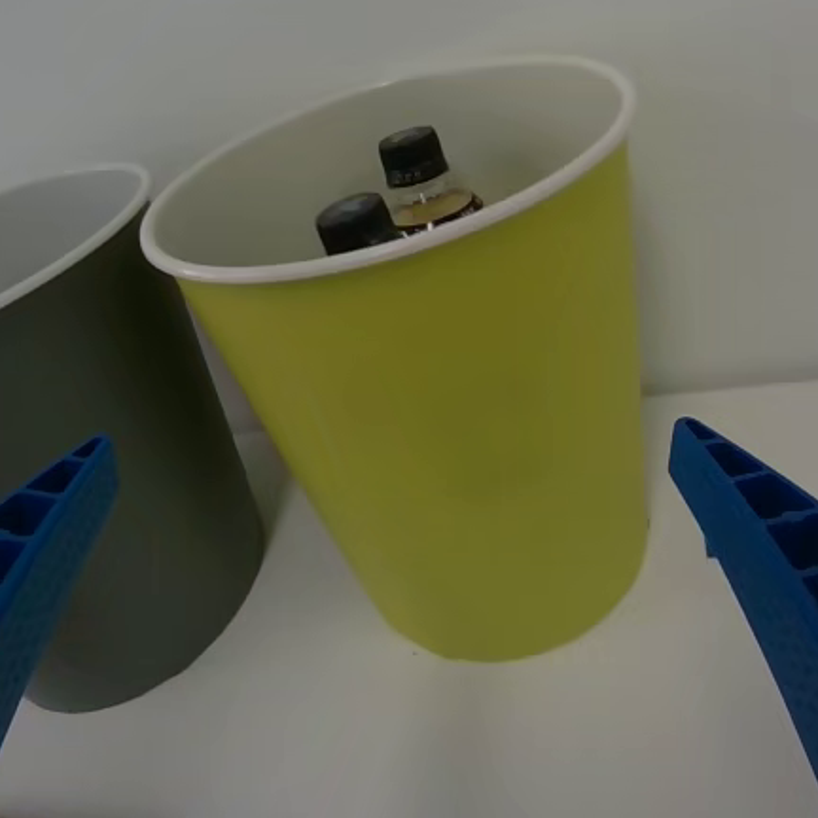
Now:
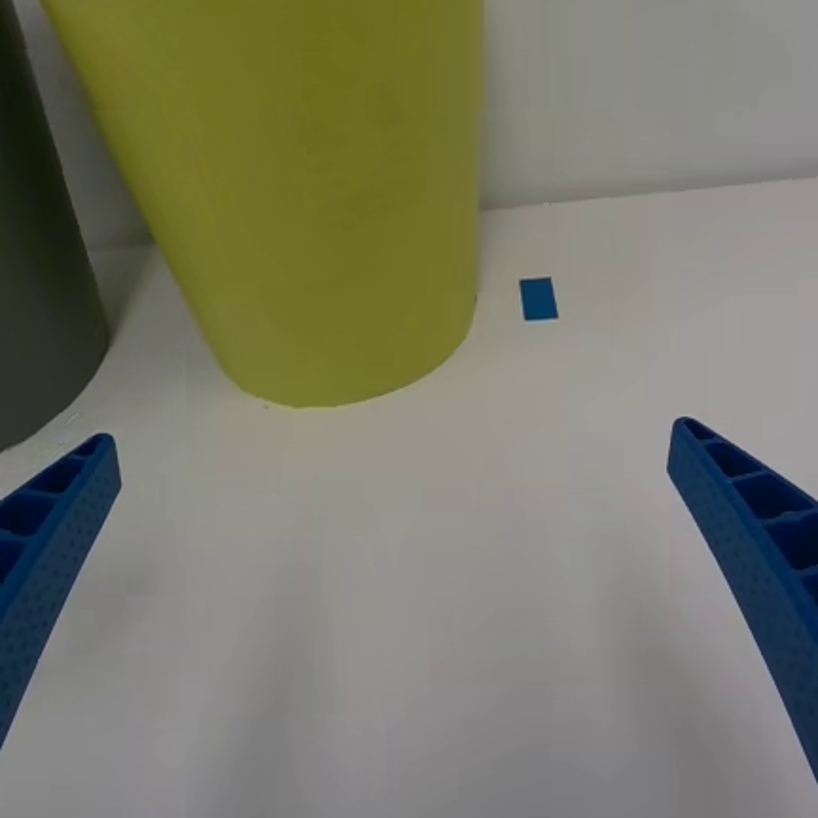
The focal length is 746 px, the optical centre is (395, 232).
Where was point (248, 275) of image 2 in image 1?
[390, 538]
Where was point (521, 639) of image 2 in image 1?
out of view
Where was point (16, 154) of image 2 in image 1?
[168, 397]
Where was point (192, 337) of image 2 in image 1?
[344, 550]
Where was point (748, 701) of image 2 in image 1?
out of view
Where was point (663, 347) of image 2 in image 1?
out of view
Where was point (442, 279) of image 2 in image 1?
[603, 530]
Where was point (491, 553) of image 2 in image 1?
out of view
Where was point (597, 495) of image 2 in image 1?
out of view
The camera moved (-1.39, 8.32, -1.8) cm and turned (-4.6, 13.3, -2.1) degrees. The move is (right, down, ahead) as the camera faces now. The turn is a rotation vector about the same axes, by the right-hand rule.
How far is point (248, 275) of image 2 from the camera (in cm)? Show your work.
Same point in image 1: (390, 538)
Lens distortion: small
Corrected for the turn = (390, 538) rotated by (4.6, -13.3, 2.1) degrees = (206, 474)
Parallax in y = 474 − 275 = 199 px
Pixels from centre = 474 − 232 = 242 px
Depth = (focal length × move down − pixels from centre × move ahead) ÷ parallax = (746 × 8.32 − 242 × (-1.8)) ÷ 199 = (6206.72 − (-435.6)) ÷ 199 = 6642.32 ÷ 199 = 33.4 cm
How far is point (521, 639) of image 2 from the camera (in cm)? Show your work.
Same point in image 1: out of view, so can't triangulate
Depth ≈ 26.5 cm
